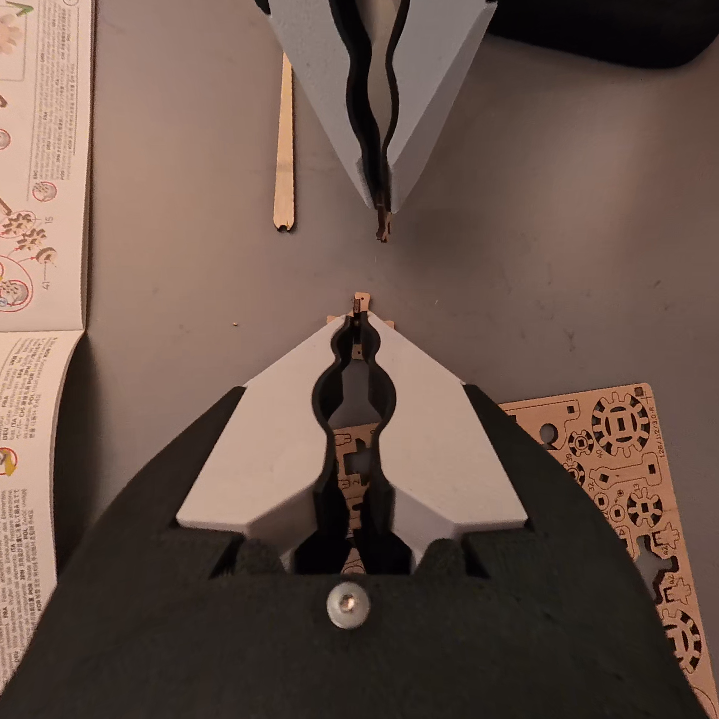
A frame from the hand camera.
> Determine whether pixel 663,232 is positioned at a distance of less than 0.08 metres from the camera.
No.
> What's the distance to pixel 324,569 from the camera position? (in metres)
0.148 metres.
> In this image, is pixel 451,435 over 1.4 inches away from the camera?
Yes.
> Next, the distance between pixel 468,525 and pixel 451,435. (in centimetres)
2.1 centimetres.
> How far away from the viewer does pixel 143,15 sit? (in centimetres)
15.9 centimetres.
